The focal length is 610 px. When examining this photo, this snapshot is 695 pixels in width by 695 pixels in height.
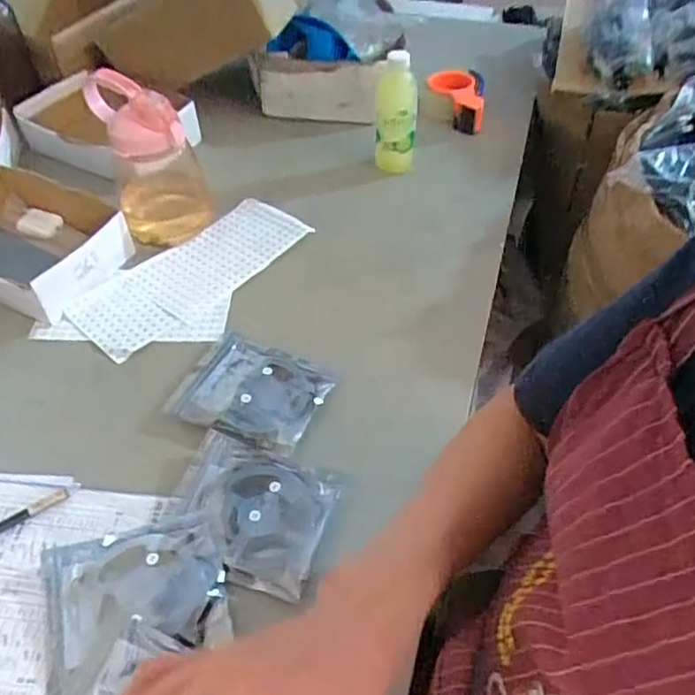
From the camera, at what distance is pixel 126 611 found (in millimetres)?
508

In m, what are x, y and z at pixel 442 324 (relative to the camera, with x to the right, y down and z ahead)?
(0.163, -0.040, 1.058)

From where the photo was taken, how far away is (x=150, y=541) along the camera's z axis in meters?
0.548

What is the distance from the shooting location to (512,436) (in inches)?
16.43

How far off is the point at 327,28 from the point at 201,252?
525 mm

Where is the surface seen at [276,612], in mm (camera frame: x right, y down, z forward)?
(-59, 221, 513)

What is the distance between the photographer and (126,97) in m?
0.751

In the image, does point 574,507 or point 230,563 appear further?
point 230,563

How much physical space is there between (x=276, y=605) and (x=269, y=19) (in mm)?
1111

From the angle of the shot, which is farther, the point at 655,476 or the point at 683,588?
the point at 655,476

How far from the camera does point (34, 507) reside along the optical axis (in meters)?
0.582

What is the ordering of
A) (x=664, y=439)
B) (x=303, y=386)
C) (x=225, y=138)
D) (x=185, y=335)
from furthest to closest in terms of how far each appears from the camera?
(x=225, y=138) → (x=185, y=335) → (x=303, y=386) → (x=664, y=439)

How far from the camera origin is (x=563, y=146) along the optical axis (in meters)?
0.970

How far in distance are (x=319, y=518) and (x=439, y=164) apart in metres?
0.672

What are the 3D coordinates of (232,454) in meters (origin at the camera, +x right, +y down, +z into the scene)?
(-0.113, 0.105, 0.605)

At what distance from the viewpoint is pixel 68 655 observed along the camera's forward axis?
49.0 cm

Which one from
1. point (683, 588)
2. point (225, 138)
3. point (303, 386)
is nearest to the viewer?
point (683, 588)

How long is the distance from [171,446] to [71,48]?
2.489ft

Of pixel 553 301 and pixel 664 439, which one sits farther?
pixel 553 301

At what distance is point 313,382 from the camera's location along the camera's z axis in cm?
67.1

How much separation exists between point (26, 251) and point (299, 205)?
39.2 cm

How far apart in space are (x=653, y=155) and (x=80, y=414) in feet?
2.376

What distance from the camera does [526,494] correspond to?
16.93 inches
